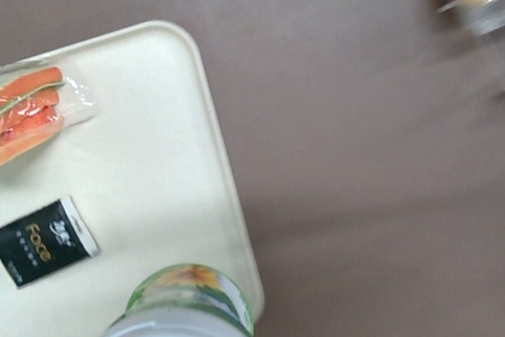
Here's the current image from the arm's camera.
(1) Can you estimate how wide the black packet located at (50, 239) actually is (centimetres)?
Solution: 5.0
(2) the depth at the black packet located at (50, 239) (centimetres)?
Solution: 37.6
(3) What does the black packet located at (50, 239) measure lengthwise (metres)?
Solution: 0.073
